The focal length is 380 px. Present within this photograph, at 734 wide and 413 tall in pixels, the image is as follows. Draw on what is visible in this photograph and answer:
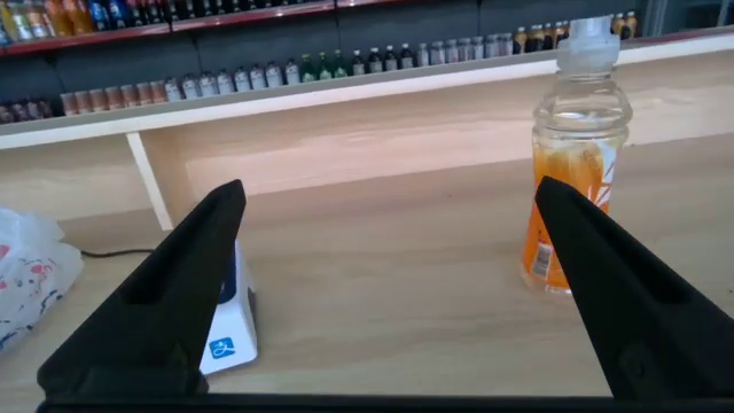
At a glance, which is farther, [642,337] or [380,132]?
[380,132]

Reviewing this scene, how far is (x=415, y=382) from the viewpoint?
293 millimetres

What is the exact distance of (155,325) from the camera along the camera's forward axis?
7.1 centimetres

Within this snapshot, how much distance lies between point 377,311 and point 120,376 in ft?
1.046

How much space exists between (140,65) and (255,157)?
69.01 inches

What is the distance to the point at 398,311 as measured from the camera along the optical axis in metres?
0.365

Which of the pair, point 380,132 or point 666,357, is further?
point 380,132

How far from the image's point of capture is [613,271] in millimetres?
83

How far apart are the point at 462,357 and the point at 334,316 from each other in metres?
0.127

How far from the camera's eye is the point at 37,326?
0.406 meters

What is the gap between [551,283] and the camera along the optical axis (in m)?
0.338

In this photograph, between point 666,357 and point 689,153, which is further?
point 689,153

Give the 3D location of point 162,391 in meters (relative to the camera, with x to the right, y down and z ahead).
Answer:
(-0.033, 0.030, 0.061)

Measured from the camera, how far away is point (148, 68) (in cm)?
196.9

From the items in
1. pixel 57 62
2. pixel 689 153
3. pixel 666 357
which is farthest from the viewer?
pixel 57 62

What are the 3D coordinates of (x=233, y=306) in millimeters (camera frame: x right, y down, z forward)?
(-106, 79, 305)

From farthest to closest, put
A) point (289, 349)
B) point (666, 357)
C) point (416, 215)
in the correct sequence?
point (416, 215) > point (289, 349) > point (666, 357)

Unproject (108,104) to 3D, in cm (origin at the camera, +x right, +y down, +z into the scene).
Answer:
(-123.8, -50.3, 180.7)

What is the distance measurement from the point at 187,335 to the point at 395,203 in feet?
1.651

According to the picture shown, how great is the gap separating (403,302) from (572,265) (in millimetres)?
288

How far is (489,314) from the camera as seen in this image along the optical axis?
0.348m

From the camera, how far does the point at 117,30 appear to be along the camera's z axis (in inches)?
68.15

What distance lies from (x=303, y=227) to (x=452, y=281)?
0.239m
